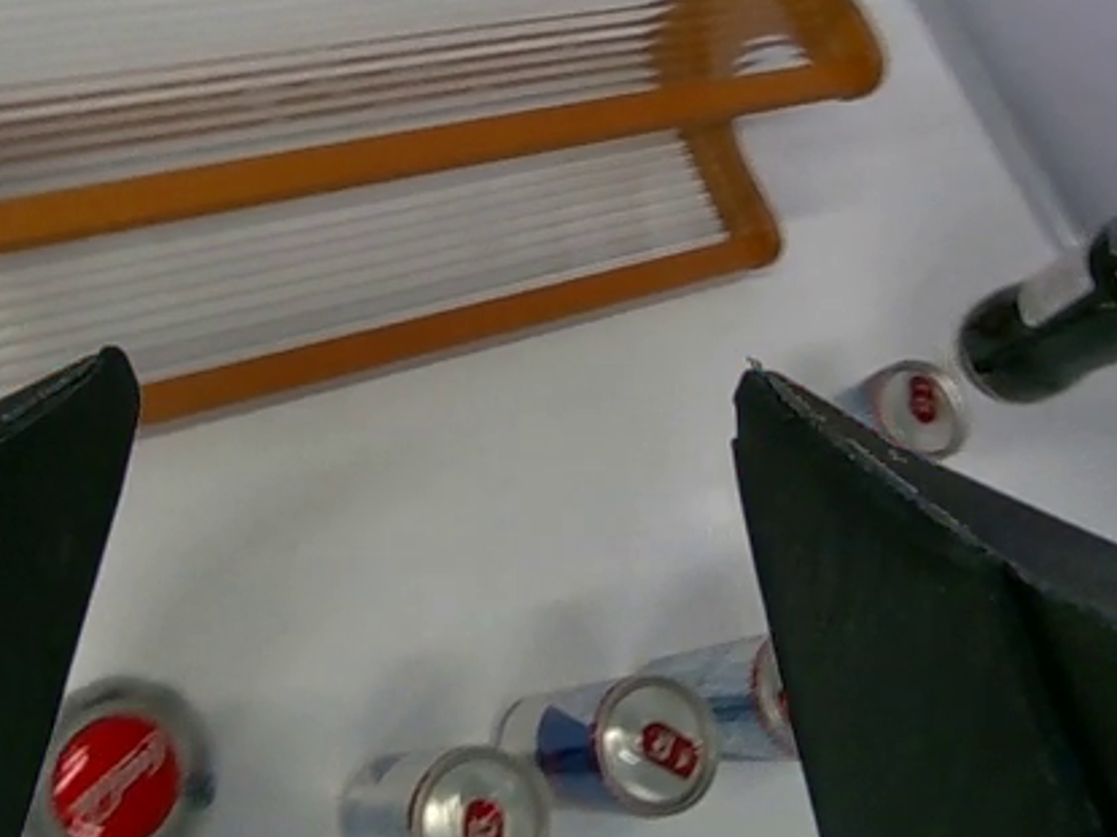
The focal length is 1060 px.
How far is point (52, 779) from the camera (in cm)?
21.9
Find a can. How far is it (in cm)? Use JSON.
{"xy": [628, 741], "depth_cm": 40.4}
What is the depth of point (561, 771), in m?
0.44
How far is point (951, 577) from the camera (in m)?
0.08
